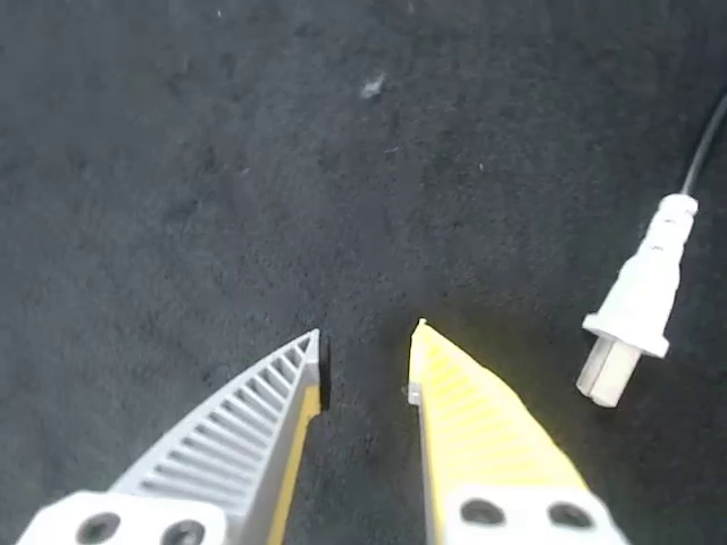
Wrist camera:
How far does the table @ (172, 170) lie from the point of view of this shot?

16 centimetres.

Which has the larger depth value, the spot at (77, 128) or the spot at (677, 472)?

The spot at (77, 128).

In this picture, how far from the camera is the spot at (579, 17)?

14 centimetres.

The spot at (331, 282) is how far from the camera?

15 centimetres.

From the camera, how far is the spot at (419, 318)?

15 centimetres.

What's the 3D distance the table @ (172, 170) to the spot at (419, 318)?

9 centimetres.

